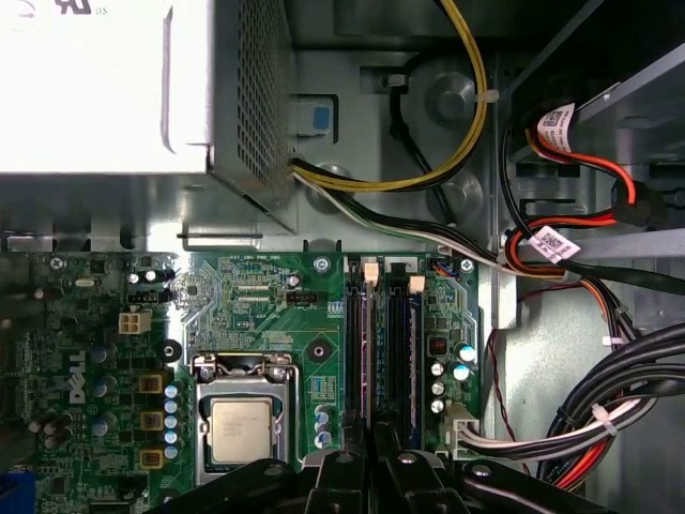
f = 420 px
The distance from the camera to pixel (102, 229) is 18.5cm.
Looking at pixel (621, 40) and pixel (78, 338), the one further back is pixel (78, 338).
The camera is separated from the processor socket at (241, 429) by 20.5cm.
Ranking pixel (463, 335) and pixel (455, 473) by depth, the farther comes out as pixel (463, 335).
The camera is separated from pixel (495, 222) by 22.1cm.
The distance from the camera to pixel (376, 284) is 20.7cm.
